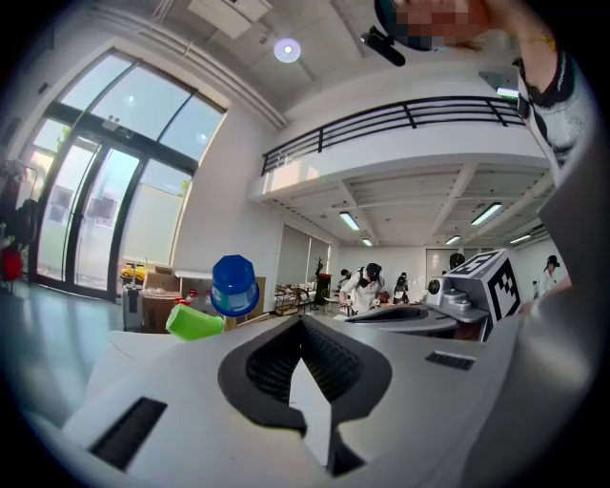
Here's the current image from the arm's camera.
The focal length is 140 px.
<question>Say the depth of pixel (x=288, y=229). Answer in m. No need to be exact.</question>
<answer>4.3 m.</answer>
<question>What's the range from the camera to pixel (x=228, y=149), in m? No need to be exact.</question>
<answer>2.5 m.</answer>
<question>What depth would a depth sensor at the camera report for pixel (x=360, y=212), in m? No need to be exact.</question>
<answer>3.1 m.</answer>
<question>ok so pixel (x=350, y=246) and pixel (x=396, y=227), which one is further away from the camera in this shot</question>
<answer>Pixel (x=350, y=246).</answer>
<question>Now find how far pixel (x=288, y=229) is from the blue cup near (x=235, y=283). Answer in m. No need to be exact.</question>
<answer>4.1 m.</answer>
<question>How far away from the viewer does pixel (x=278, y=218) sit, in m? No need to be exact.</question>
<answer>3.8 m.</answer>
